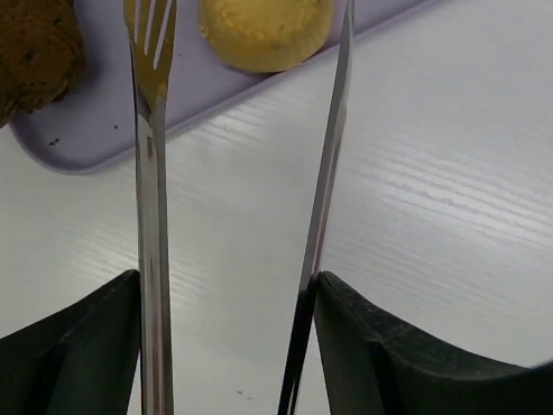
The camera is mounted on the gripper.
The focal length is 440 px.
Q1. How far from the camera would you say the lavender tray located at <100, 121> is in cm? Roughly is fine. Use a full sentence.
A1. The camera's distance to the lavender tray located at <100, 121> comes out to 24 cm.

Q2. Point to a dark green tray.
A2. I don't see the dark green tray anywhere in the frame.

